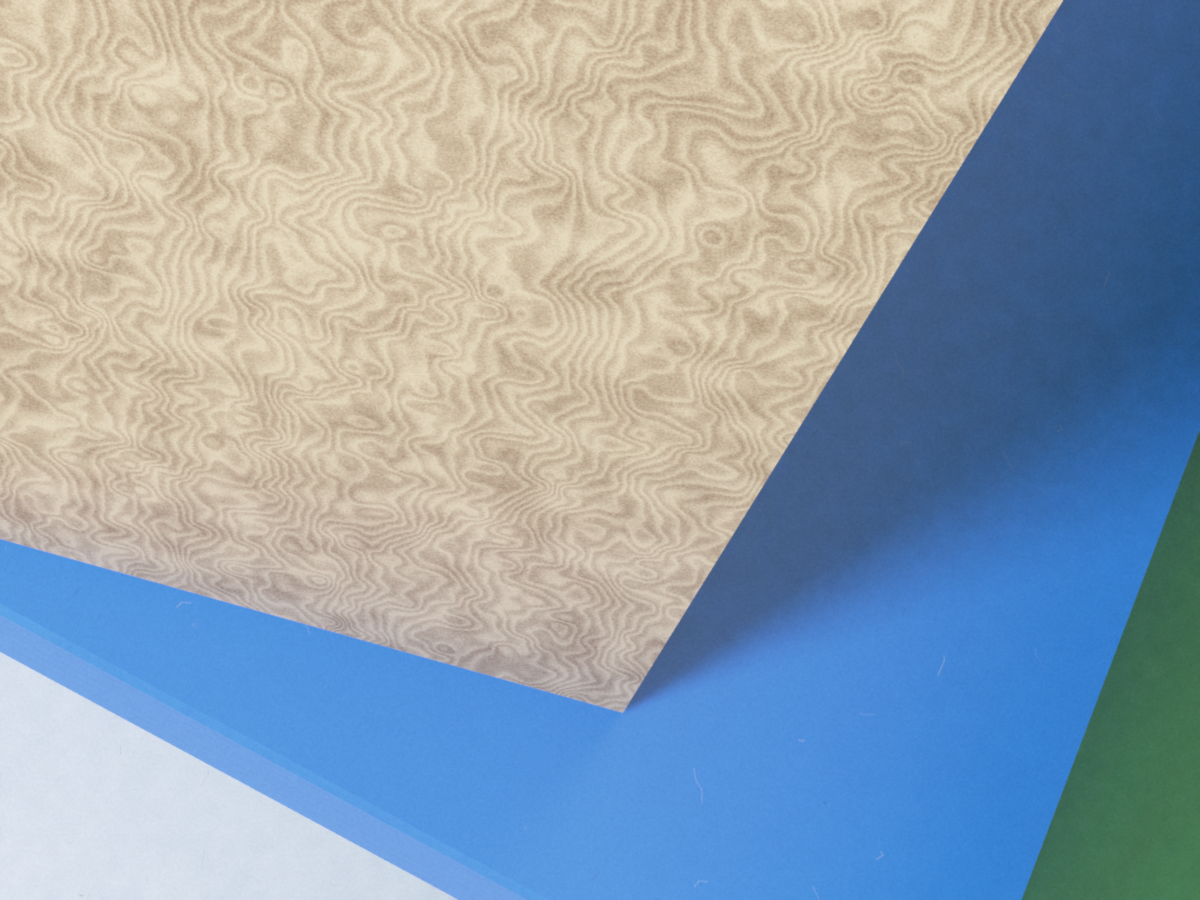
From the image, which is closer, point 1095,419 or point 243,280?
point 243,280

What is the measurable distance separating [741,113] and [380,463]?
0.166 meters

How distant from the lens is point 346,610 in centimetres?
62.4

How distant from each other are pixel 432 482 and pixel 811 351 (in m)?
0.116

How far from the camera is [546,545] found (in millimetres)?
572

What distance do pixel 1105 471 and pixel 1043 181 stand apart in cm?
10.8

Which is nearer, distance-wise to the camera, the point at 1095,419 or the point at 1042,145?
the point at 1095,419

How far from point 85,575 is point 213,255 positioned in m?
0.165

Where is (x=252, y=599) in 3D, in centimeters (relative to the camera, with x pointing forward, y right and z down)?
(63.0, -9.3, 4.0)

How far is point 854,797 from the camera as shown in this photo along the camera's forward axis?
0.649 meters

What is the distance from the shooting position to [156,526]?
1.982ft

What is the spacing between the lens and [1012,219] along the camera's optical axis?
2.493 feet

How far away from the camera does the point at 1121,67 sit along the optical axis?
80.3cm

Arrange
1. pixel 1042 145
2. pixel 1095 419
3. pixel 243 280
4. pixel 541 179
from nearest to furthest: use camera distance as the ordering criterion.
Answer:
pixel 541 179
pixel 243 280
pixel 1095 419
pixel 1042 145

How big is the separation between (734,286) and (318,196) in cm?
8.5

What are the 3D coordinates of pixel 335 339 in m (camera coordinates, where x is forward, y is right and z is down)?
(0.511, -0.058, -0.024)

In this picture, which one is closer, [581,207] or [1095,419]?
[581,207]

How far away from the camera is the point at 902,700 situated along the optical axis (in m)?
0.667

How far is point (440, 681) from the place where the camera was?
2.091 ft

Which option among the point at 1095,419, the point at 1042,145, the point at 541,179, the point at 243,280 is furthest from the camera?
the point at 1042,145

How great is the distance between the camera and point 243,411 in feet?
1.790

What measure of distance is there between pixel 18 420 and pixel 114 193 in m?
0.109

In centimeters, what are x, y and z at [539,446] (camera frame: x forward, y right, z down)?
(53.3, -1.4, -0.1)
